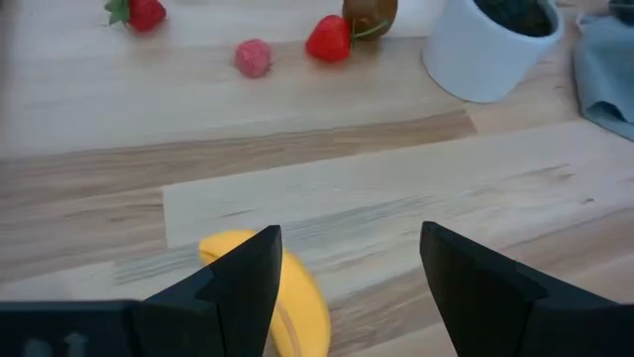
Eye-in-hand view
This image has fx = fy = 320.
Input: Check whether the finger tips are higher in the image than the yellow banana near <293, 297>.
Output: yes
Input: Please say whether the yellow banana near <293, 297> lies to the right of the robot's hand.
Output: no
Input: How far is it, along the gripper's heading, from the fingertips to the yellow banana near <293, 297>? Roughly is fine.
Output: 4 centimetres
